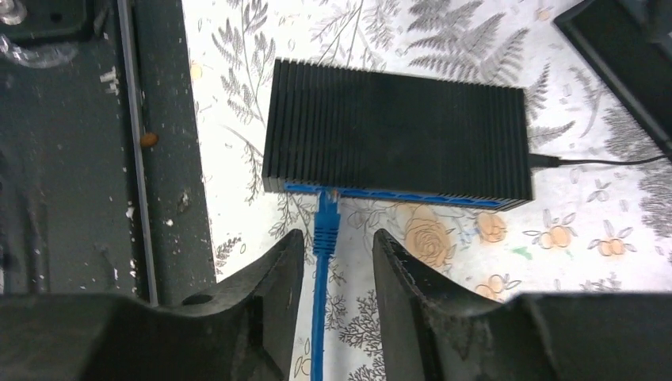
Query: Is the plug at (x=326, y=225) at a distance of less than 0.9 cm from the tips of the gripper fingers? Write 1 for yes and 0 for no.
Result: 0
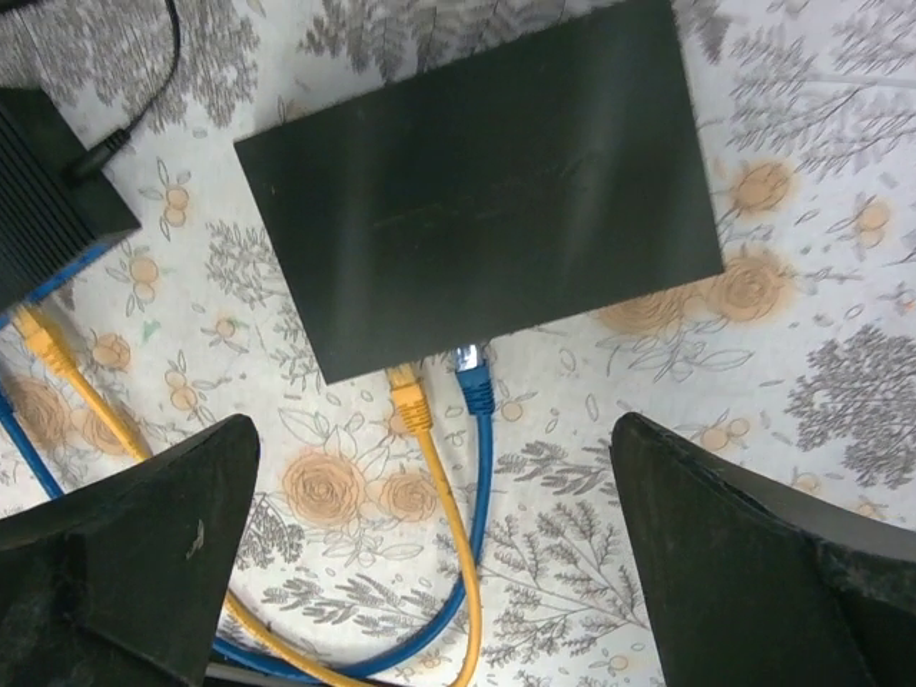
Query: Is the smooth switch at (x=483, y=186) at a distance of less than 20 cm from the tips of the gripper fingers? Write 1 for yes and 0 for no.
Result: 1
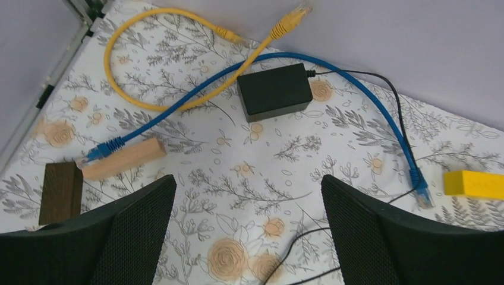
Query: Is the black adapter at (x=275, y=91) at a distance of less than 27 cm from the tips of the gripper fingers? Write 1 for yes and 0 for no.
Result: 1
